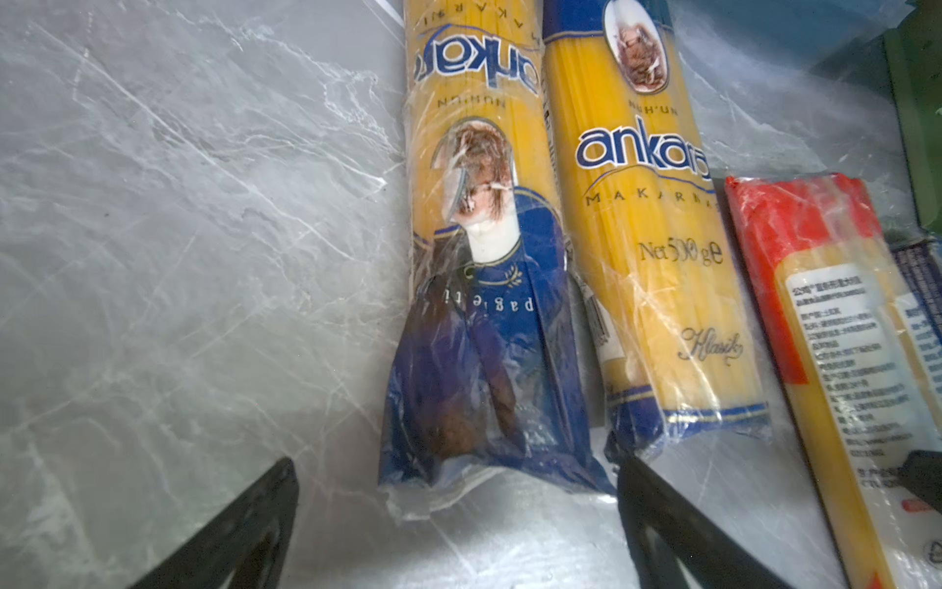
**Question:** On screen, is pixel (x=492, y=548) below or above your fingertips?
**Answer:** Below

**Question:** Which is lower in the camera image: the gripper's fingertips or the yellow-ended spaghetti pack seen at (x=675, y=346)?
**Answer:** The gripper's fingertips

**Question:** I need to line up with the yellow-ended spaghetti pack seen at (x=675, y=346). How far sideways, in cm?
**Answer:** Right: 8.1 cm

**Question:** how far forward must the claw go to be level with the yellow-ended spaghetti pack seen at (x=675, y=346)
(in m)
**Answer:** ~0.037 m

